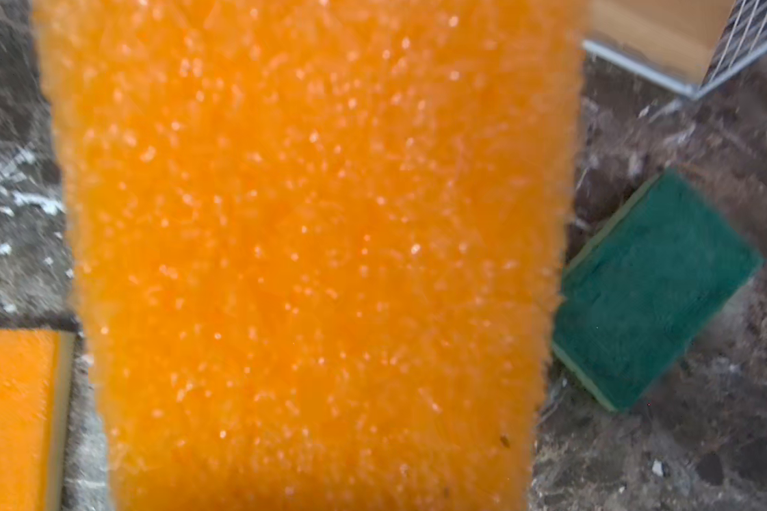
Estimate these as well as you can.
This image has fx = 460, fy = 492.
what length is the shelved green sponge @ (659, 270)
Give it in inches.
4.7 inches
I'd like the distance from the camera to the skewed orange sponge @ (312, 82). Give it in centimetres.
4.9 centimetres
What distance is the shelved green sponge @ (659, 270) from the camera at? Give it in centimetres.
25.9 centimetres
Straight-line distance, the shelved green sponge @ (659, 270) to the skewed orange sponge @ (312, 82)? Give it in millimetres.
284 millimetres
